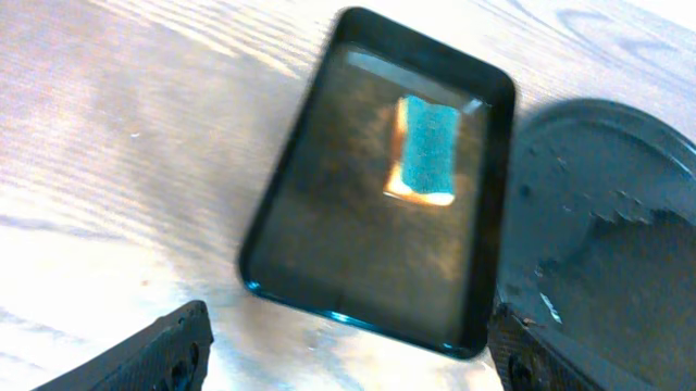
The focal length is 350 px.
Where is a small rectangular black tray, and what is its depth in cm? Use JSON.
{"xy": [371, 260], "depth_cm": 28.1}
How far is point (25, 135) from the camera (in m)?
0.250
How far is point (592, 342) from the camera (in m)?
0.306
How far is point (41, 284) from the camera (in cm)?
22.3
